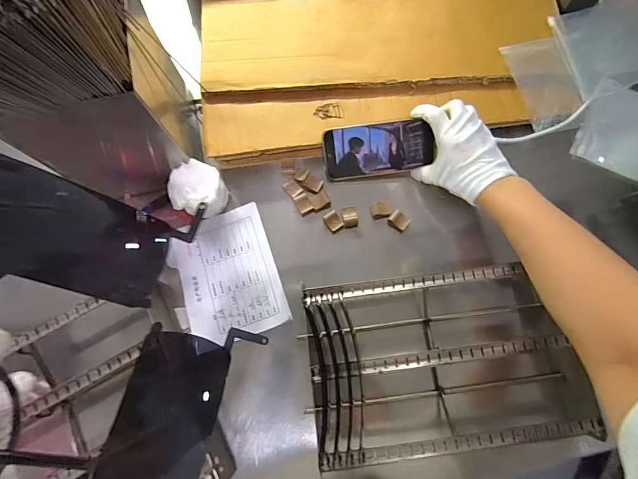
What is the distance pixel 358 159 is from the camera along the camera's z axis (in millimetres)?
526

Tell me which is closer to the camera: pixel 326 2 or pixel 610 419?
pixel 610 419

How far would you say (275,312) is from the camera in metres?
0.487

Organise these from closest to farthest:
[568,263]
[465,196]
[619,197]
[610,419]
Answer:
[610,419], [568,263], [465,196], [619,197]

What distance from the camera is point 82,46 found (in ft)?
0.985

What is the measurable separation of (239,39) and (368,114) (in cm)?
23.1

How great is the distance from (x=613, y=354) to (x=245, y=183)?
2.525ft

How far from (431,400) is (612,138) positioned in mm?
476

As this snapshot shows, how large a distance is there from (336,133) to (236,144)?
0.144 metres

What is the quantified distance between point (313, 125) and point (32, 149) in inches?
13.35

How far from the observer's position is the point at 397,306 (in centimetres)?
50.7

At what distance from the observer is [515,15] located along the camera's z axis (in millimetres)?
566

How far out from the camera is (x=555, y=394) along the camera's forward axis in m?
0.458

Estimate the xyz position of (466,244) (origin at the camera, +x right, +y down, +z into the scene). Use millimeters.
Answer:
(222, 7, 545)

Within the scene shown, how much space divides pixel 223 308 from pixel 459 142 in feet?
1.221

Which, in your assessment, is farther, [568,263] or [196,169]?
[196,169]

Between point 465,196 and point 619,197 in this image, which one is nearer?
point 465,196

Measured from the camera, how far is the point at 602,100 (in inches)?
21.19

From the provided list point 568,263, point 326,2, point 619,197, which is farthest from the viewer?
point 326,2

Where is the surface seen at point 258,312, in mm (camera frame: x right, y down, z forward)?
(-80, 95, 491)

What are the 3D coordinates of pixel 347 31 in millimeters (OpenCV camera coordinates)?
(45, -326, 563)

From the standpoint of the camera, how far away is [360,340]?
0.568m

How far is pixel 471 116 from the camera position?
46.3cm
